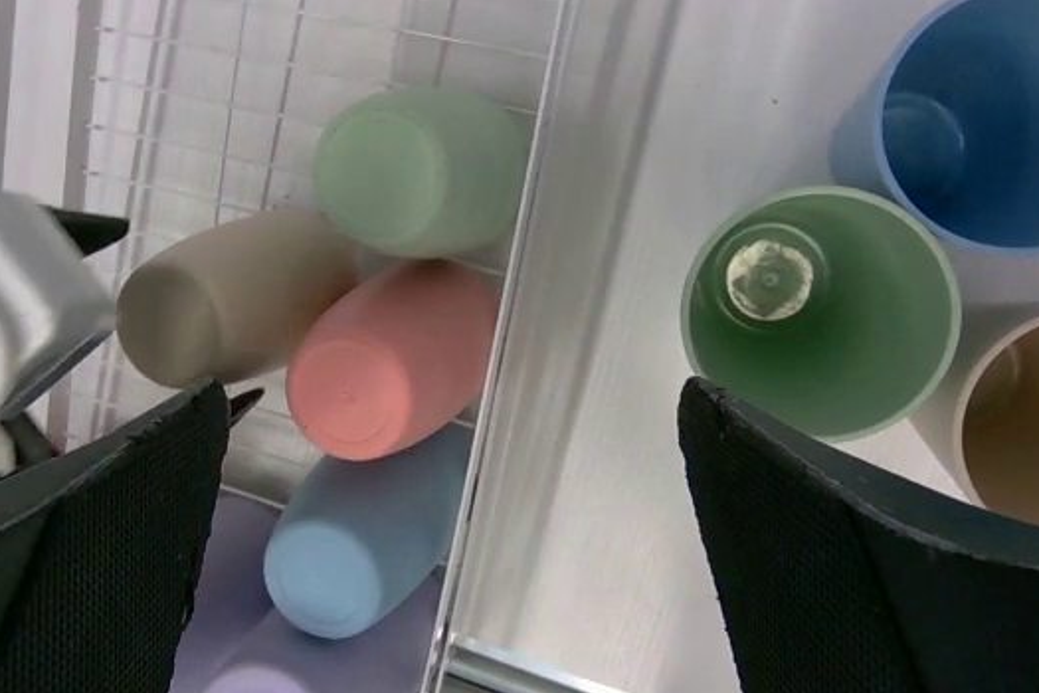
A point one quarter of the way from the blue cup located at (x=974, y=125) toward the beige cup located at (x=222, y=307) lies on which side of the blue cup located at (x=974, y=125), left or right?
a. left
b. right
a. left
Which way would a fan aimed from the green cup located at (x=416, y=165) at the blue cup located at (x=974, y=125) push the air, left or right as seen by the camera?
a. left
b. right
b. right
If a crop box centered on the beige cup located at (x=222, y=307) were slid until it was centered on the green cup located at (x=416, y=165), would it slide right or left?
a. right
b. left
a. right
